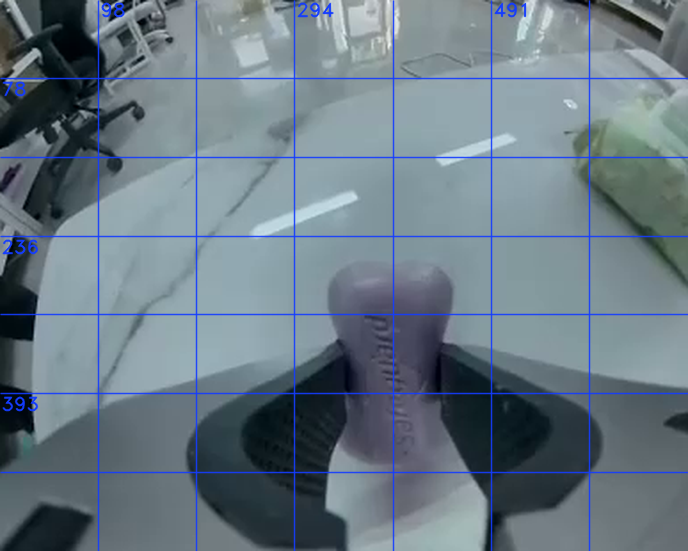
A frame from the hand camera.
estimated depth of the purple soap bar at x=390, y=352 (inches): 3.8
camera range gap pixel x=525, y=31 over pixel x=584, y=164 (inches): 31.6
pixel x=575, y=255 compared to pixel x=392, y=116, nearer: pixel x=575, y=255
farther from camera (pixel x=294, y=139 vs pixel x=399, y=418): pixel x=294, y=139
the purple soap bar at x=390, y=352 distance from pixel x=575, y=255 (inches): 5.8
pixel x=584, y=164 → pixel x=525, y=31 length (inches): 71.6
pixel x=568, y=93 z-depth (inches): 7.4
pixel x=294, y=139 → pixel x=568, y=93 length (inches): 12.1
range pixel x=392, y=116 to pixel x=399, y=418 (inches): 9.0
